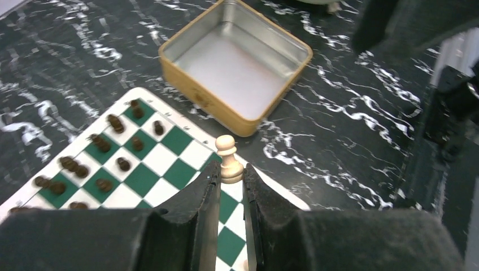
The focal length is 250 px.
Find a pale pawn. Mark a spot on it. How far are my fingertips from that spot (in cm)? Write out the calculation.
Where the fingertips would meet: pixel (231, 167), depth ≈ 14.9 cm
Pale pawn: pixel (229, 161), depth ≈ 14.3 cm
Ahead = object depth - fingertip depth = 14.3 - 14.9 = -0.6 cm
Right of the fingertips ≈ -0.1 cm
Down from the fingertips ≈ -0.4 cm
Distance = √(ahead² + right² + down²) = √((-0.6)² + (-0.1)² + (-0.4)²) = 0.7 cm
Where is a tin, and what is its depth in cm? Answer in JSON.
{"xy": [237, 62], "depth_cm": 43.6}
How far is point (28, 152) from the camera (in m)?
0.328
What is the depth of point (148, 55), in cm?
41.7
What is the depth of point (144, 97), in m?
0.384
